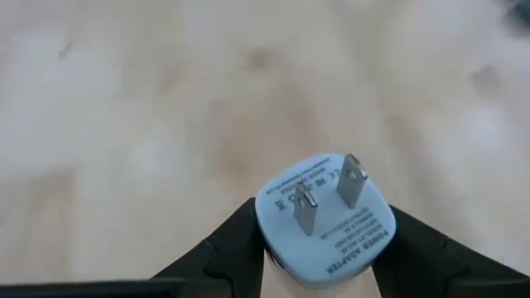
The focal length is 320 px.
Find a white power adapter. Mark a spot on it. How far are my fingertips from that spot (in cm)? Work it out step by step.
Where the fingertips would meet: pixel (313, 210), depth ≈ 11.0 cm
White power adapter: pixel (326, 219), depth ≈ 7.9 cm
Forward = object depth - fingertip depth = 7.9 - 11.0 = -3.1 cm
Right of the fingertips ≈ 0.0 cm
Down from the fingertips ≈ -0.3 cm
Straight-line distance = √(forward² + right² + down²) = √((-3.1)² + 0.0² + (-0.3)²) = 3.1 cm
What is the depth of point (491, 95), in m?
0.24
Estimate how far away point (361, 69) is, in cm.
24.1
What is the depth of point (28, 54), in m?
0.21
